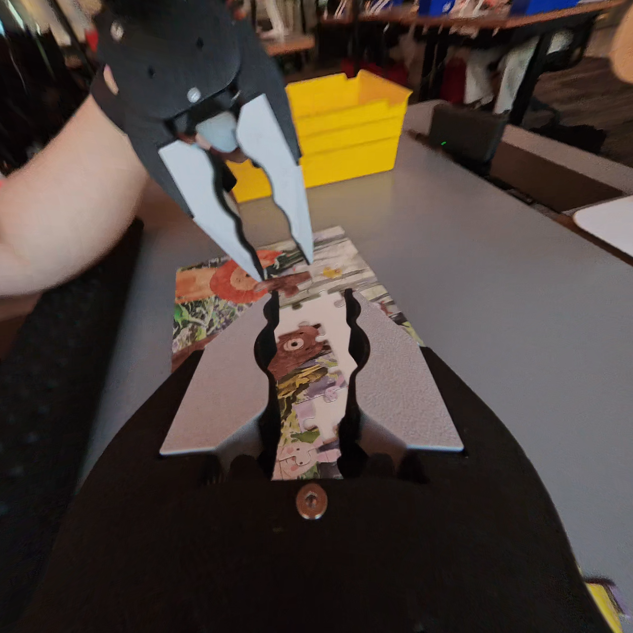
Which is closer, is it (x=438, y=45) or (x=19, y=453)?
(x=19, y=453)

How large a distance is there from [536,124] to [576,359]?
10.158ft

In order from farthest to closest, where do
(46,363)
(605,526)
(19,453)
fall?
1. (46,363)
2. (19,453)
3. (605,526)

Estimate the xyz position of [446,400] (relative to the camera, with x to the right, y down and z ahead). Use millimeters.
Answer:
(36, 24, 74)

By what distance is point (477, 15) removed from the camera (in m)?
1.676

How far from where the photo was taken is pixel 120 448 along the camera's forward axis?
0.206 ft

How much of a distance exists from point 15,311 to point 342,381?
0.563m

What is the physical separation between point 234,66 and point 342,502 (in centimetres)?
19.9

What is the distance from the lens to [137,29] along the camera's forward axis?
0.136 meters

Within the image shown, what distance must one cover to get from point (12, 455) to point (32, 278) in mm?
184

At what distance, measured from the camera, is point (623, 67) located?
23.5cm

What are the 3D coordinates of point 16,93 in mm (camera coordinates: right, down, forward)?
(-2199, -1638, 1950)

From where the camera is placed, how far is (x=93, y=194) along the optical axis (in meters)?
0.257

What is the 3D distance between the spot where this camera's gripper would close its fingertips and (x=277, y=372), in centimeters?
9.8

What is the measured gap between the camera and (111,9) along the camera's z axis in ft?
0.435

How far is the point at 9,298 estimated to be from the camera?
38.5cm

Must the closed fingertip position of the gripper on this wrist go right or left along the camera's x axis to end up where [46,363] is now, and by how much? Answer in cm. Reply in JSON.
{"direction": "left", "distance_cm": 23.2}

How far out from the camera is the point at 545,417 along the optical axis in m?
0.180

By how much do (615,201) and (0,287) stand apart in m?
0.688

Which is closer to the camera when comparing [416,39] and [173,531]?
[173,531]

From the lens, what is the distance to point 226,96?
150 mm

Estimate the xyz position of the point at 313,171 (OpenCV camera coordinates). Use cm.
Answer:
(-0.5, -22.7, 41.6)

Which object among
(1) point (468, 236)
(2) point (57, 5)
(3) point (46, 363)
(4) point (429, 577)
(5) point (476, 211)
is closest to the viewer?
(4) point (429, 577)

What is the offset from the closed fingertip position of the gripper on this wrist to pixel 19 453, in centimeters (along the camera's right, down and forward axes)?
(-20.2, 10.7, 2.9)

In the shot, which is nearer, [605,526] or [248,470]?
[248,470]

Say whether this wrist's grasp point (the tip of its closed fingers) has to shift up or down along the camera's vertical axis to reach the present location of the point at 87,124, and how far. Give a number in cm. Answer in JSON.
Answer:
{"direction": "up", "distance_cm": 15.8}

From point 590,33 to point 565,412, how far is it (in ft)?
10.318
